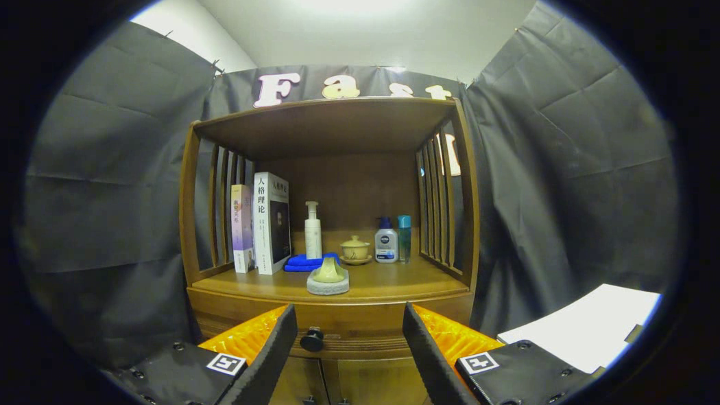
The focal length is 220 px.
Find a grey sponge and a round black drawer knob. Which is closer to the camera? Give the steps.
Grey sponge: pixel (319, 287), depth ≈ 35.1 cm
Round black drawer knob: pixel (313, 339), depth ≈ 28.9 cm
Compare the depths: 28.9 < 35.1
Closer: round black drawer knob
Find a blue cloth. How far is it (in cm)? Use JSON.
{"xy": [301, 263], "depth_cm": 53.0}
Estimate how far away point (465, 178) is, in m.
0.34
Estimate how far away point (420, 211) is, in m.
0.67
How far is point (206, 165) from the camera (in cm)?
89.1
